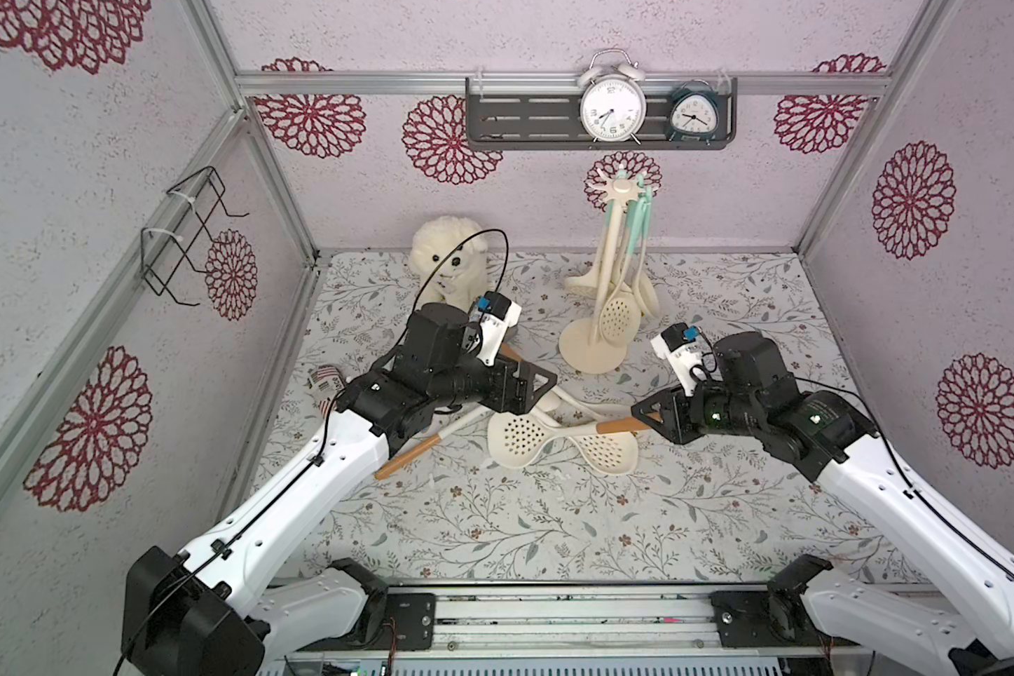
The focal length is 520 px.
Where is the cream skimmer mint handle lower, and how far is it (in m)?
(648, 294), 1.015 m
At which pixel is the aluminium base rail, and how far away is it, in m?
(661, 623), 0.770 m
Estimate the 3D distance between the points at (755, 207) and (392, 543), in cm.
101.3
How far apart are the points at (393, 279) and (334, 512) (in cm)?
51.9
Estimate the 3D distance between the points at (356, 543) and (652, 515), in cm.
47.8
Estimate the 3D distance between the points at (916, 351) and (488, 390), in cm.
78.2
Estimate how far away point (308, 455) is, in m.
0.484
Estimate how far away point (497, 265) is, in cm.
121.4
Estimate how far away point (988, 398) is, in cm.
78.2
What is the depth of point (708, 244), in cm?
127.6
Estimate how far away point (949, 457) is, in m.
0.859
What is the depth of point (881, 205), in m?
1.021
